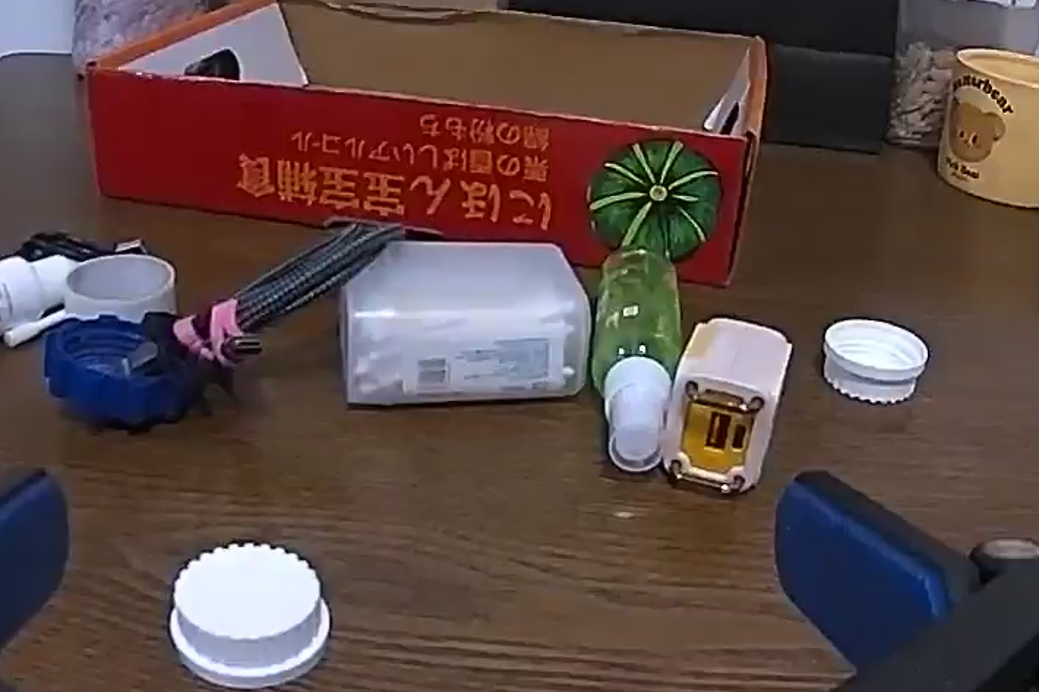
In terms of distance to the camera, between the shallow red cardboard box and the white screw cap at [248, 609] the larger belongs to the shallow red cardboard box.
